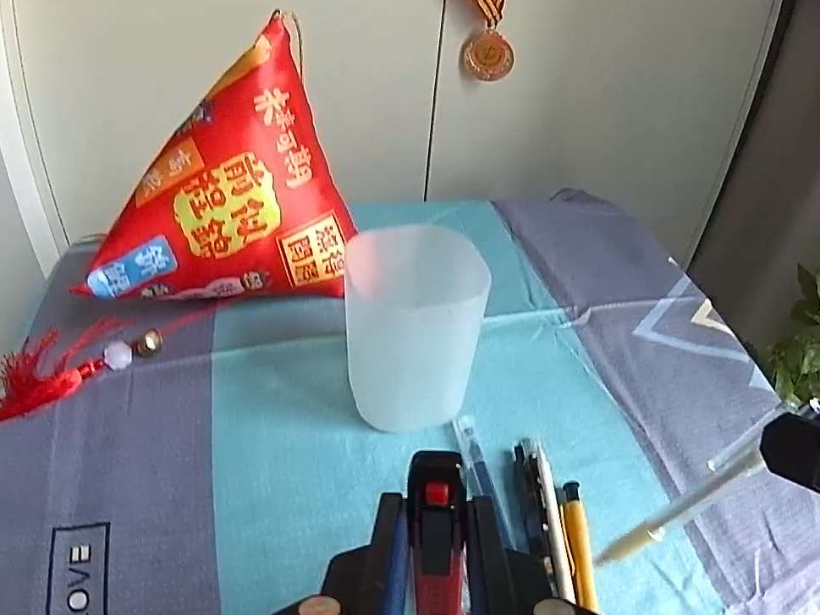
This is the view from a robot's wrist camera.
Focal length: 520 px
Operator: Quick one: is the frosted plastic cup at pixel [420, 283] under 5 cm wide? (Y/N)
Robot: N
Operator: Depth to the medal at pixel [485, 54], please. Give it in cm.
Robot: 53.8
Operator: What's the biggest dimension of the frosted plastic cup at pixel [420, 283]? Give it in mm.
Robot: 112
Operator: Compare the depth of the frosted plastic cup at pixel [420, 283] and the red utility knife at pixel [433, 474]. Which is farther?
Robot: frosted plastic cup
